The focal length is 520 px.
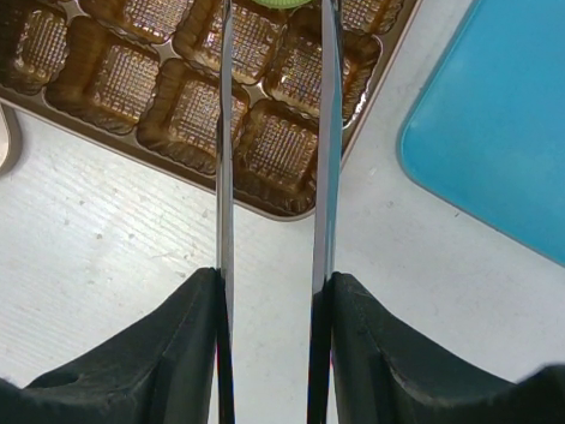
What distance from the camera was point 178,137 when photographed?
27.1 cm

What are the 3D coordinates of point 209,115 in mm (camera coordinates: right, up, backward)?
(-38, 50, -272)

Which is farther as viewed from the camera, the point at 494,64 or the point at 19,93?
the point at 494,64

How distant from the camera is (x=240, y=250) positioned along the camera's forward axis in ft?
0.959

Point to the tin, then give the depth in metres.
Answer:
(102, 77), 0.260 metres

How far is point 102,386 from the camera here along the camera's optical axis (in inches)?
2.63

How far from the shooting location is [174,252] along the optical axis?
0.957 ft

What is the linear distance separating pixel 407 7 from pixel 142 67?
132mm

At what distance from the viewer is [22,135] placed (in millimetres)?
278

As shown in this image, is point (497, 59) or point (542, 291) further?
point (542, 291)

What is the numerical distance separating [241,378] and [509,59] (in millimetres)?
232

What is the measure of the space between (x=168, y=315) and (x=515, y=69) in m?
0.245

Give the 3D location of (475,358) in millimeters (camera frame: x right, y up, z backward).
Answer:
(115, -87, -308)

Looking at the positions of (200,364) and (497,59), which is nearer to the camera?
(200,364)

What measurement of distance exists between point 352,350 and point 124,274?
0.720 feet

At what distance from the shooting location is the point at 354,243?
0.961 feet

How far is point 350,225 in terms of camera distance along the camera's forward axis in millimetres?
291

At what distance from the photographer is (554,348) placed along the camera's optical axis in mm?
307

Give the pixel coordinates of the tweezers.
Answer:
[326, 167]
